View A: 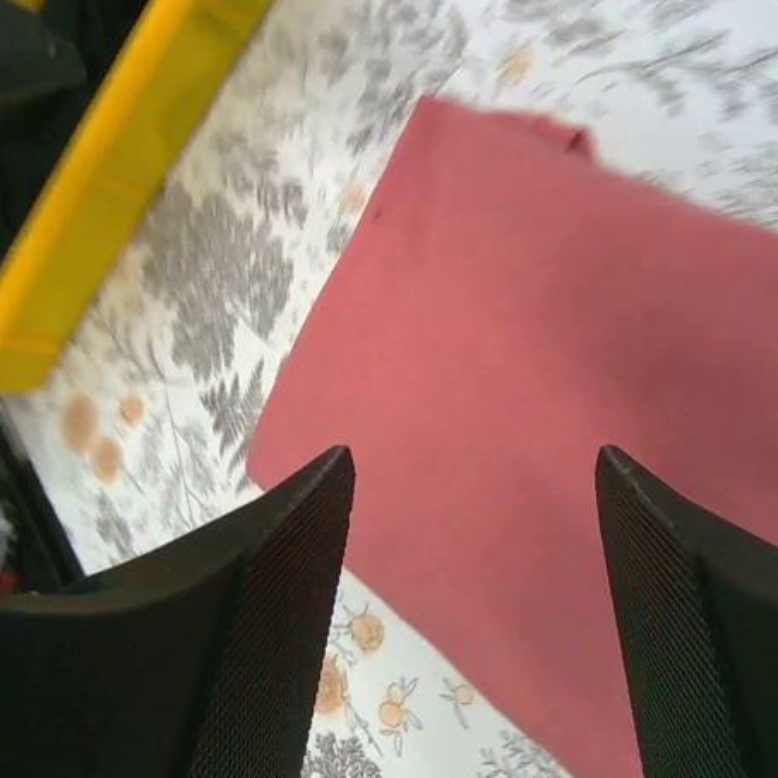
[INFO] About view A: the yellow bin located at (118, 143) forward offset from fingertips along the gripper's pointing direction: 11 inches.
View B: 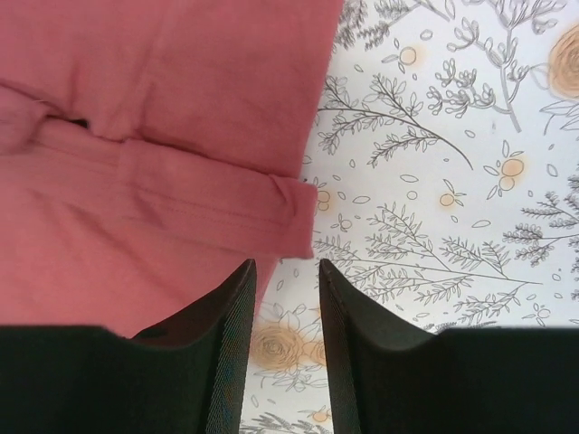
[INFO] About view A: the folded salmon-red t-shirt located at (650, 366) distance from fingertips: 5 inches.
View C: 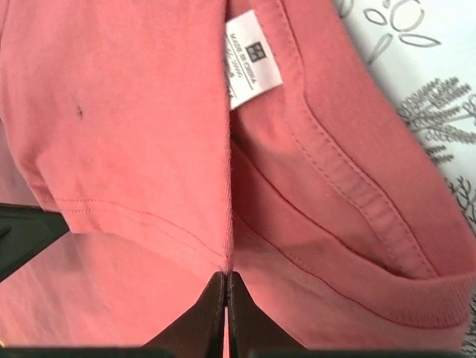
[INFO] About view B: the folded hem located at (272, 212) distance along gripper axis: 2 inches.
